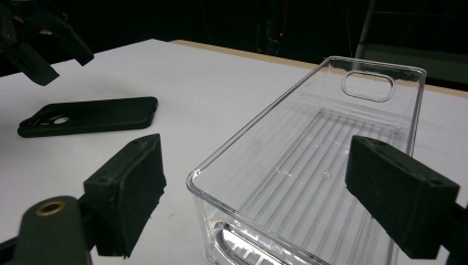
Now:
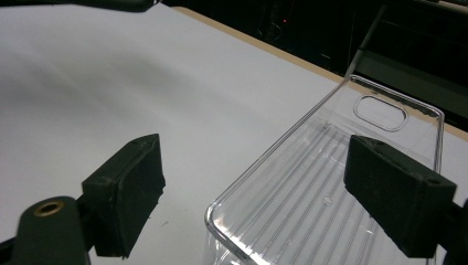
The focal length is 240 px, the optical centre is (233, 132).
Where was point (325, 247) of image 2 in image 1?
[327, 215]
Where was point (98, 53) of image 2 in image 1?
[105, 88]
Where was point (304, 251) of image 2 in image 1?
[305, 221]
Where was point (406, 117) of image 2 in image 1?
[393, 85]
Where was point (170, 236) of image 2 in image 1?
[176, 224]
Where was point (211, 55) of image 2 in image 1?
[206, 71]
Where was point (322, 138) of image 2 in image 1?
[318, 122]
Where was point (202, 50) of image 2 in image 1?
[197, 68]
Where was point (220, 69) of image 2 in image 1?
[214, 81]
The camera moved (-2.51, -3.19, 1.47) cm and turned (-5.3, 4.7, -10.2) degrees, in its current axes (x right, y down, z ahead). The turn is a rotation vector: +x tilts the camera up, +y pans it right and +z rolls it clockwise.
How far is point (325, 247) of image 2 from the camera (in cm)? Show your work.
In image 1: (327, 215)
Lens distortion: small
Corrected for the turn = (327, 215) rotated by (5.3, -4.7, 10.2) degrees = (289, 202)
Parallax in y = 202 - 247 = -45 px
Pixels from centre = 202 - 132 = 70 px
Depth = (focal length * move down - pixels from centre * move ahead) / parallax = (240 * (-3.19) - 70 * 1.47) / (-45) = (-765.6 - 102.9) / (-45) = -868.5 / (-45) = 19.3 cm
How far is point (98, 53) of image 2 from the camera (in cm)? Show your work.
In image 1: (105, 88)
Lens distortion: small
Corrected for the turn = (105, 88) rotated by (5.3, -4.7, 10.2) degrees = (88, 36)
Parallax in y = 36 - 53 = -17 px
Pixels from centre = 36 - 132 = -96 px
Depth = (focal length * move down - pixels from centre * move ahead) / parallax = (240 * (-3.19) - (-96) * 1.47) / (-17) = (-765.6 - (-141.12)) / (-17) = -624.48 / (-17) = 36.7 cm
